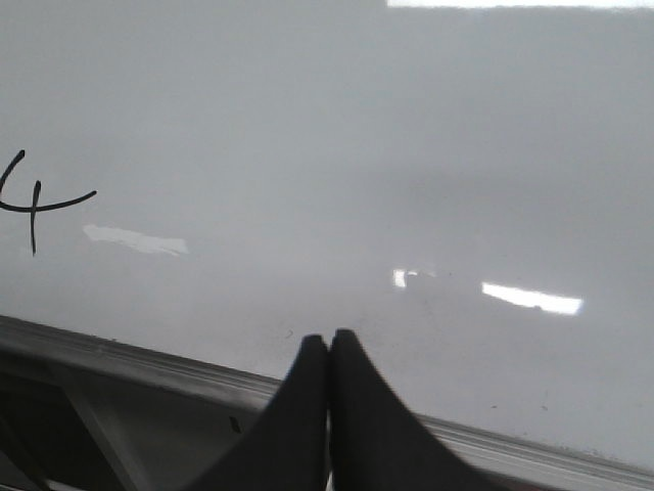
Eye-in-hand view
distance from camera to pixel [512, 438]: 23.7 cm
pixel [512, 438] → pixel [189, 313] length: 17.8 cm
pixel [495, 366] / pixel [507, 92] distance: 13.0 cm
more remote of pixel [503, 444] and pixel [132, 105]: Pixel [132, 105]
